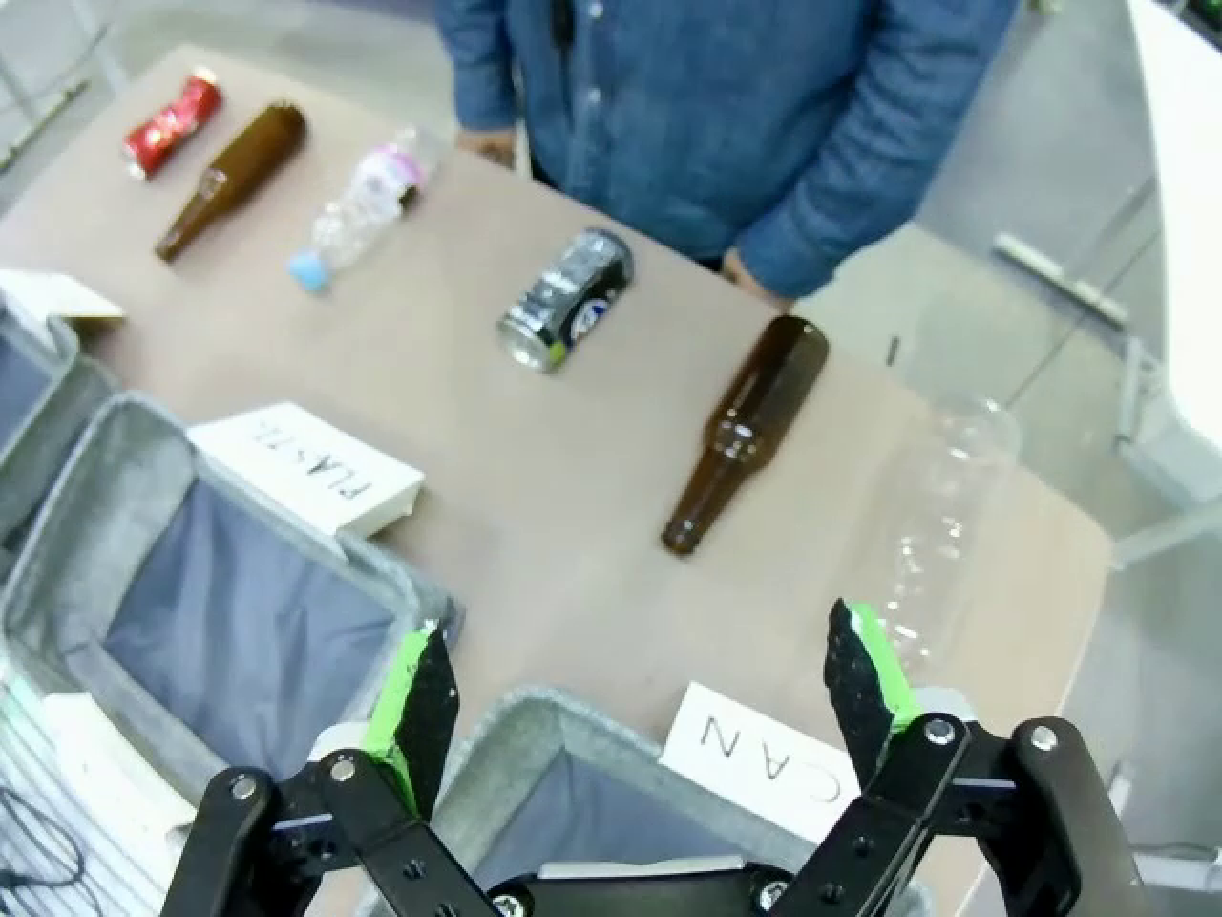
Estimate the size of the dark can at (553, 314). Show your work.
True span ≈ 12.3 cm
Opposite edges: (515, 359), (620, 237)
Span in the image = sqrt((620 - 515)^2 + (359 - 237)^2) = 161 px
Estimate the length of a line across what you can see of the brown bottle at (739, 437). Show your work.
True span ≈ 5.1 cm
Opposite edges: (708, 418), (772, 457)
Span in the image = sqrt((772 - 708)^2 + (457 - 418)^2) = 75 px
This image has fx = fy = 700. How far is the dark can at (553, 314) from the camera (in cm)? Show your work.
Distance from the camera = focal length * true span / span in the image = 700 * 12.3 / 161 = 53.5 cm
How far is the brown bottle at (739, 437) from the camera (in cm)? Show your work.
Distance from the camera = focal length * true span / span in the image = 700 * 5.1 / 75 = 47.6 cm
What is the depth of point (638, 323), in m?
0.54
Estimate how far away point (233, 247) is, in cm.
55.9
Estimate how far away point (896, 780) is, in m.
0.09
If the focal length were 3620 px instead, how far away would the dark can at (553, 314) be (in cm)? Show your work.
Distance from the camera = focal length * true span / span in the image = 3620 * 12.3 / 161 = 276.6 cm
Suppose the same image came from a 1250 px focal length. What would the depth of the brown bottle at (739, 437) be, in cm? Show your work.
Distance from the camera = focal length * true span / span in the image = 1250 * 5.1 / 75 = 85.0 cm
